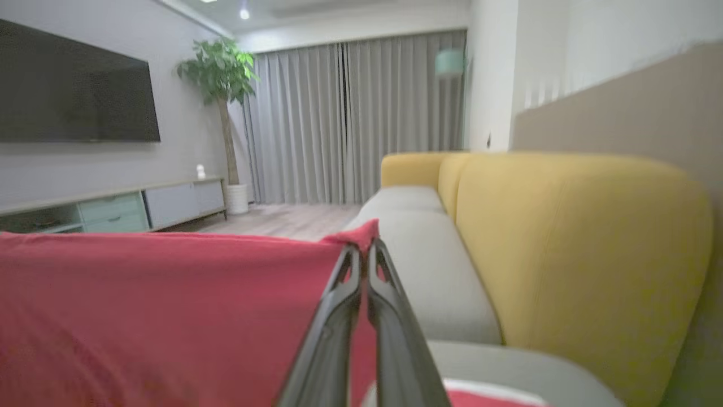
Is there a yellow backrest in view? yes
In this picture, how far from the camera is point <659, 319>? about 18.5 inches
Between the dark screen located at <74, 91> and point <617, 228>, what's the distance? about 118.0 inches
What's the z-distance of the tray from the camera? I can't tell, because I don't see any tray.
